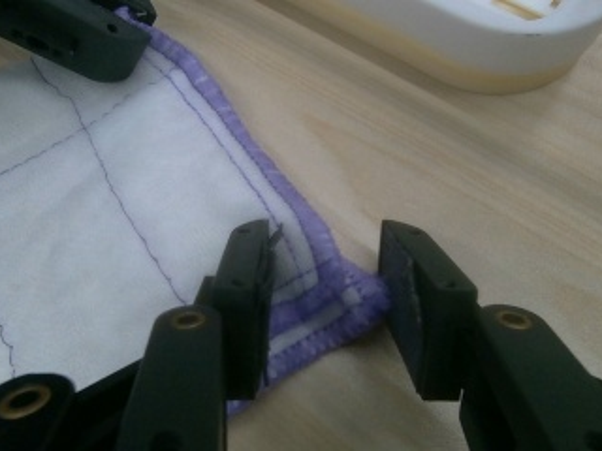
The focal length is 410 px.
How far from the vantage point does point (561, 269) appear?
0.114 metres

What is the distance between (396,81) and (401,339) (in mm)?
91

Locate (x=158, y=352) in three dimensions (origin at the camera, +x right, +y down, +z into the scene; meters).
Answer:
(-0.021, 0.018, 0.058)

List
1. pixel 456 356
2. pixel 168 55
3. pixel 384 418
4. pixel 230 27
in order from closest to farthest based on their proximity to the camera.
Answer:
pixel 456 356 < pixel 384 418 < pixel 168 55 < pixel 230 27

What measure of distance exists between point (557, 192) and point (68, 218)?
5.43 inches

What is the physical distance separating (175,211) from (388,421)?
7.5 cm

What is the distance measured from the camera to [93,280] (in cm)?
9.7

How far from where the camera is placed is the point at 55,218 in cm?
10.7

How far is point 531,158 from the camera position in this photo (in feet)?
0.413

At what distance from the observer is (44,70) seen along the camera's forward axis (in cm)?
13.7

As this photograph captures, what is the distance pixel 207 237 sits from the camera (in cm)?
9.7

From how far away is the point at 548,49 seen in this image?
116 mm

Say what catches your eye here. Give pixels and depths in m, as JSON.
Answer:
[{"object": "rack", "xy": [471, 36], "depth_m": 0.117}]

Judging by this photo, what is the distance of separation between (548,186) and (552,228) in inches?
0.52

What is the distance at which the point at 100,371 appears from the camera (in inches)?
3.54

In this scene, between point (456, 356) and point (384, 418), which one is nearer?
point (456, 356)

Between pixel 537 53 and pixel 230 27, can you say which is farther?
pixel 230 27

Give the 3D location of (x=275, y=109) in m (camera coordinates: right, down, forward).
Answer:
(-0.009, -0.039, 0.138)
